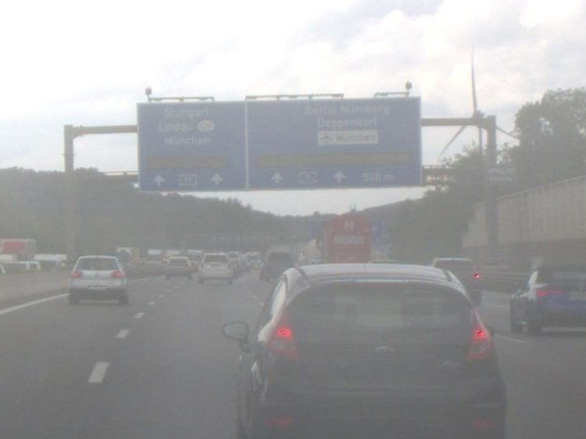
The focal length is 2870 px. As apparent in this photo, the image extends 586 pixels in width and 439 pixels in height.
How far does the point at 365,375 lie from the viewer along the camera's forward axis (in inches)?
662

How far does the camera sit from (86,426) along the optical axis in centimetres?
2519

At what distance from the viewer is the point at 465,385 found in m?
16.9

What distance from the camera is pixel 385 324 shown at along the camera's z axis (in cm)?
1683

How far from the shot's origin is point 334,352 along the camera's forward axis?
16872 millimetres

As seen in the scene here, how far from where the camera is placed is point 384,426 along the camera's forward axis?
1672 centimetres

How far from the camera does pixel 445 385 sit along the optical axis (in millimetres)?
16862
